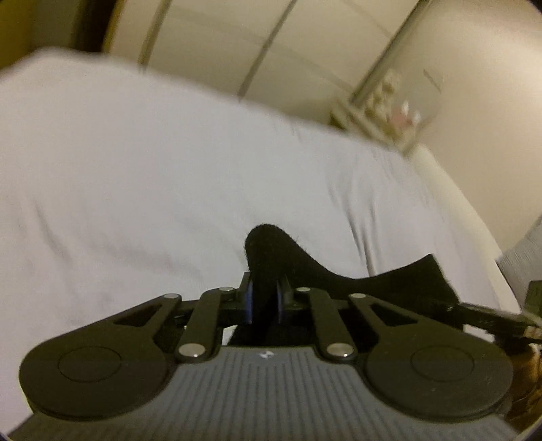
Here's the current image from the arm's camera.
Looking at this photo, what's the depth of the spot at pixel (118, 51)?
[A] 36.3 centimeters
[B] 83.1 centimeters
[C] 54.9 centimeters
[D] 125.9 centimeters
D
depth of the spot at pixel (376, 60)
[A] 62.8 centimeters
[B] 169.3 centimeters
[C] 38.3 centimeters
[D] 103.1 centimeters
B
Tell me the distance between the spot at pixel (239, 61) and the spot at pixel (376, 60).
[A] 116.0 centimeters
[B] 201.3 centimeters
A
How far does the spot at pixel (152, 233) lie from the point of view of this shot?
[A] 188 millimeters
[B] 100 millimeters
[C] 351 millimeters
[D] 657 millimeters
C
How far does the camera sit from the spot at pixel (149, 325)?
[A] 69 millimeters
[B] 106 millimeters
A
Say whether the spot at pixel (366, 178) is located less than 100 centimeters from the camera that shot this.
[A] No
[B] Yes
B
